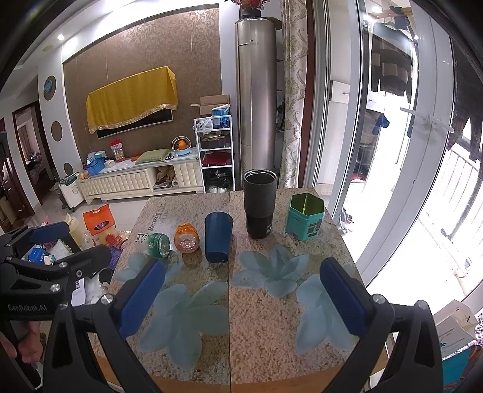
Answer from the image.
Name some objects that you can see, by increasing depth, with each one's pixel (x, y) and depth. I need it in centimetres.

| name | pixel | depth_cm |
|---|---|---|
| black tumbler | [260, 186] | 37.6 |
| green plastic bottle | [156, 245] | 40.6 |
| orange bottle | [186, 239] | 43.4 |
| blue cup | [219, 226] | 44.1 |
| green hexagonal container | [306, 213] | 53.3 |
| orange plastic bag | [96, 221] | 72.0 |
| yellow cloth | [127, 100] | 143.6 |
| fruit basket | [181, 145] | 170.8 |

